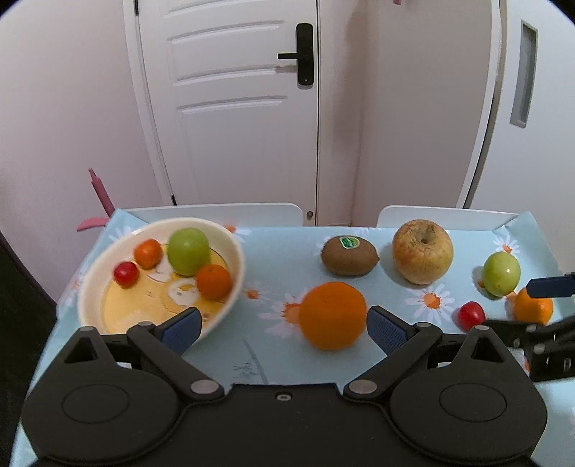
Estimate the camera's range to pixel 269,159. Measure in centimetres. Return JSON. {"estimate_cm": 119.3}
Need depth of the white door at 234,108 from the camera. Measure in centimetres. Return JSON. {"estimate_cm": 102.9}
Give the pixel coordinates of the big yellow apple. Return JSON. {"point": [422, 252]}
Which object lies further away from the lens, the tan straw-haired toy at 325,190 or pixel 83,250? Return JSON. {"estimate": null}
